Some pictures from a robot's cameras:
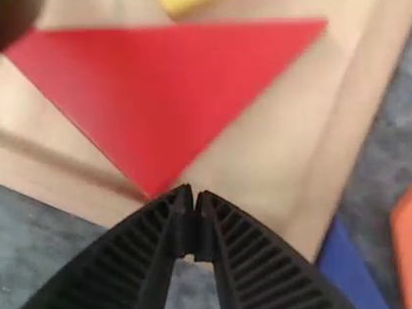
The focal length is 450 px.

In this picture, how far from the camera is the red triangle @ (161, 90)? 125 millimetres
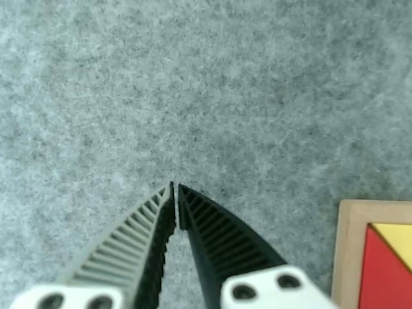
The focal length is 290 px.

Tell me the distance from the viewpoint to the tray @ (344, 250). 144 millimetres
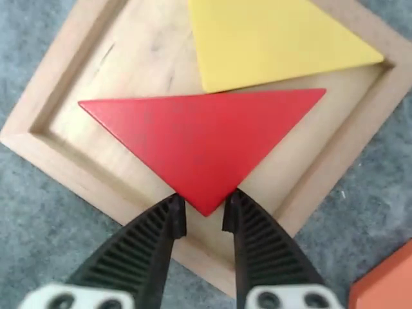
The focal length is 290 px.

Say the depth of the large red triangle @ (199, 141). 111 millimetres
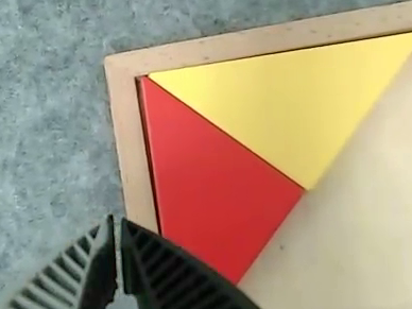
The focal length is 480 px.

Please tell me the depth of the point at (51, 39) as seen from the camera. 180 millimetres
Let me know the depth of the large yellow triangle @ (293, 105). 168 millimetres
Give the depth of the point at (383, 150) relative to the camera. 175 millimetres
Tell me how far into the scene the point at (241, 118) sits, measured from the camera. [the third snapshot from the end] 146 millimetres
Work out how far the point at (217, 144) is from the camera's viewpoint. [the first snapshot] 131 millimetres
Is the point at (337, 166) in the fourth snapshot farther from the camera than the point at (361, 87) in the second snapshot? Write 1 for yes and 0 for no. 1
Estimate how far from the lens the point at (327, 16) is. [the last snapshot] 174 millimetres
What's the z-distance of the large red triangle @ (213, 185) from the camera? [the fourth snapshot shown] 162 millimetres
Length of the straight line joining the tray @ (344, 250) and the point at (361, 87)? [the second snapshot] 82 millimetres
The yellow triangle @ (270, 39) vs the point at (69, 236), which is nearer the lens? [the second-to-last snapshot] the yellow triangle @ (270, 39)
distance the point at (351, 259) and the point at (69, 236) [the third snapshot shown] 125 millimetres
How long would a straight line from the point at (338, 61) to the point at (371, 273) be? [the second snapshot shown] 107 millimetres
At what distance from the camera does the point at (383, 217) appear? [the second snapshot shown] 142 millimetres
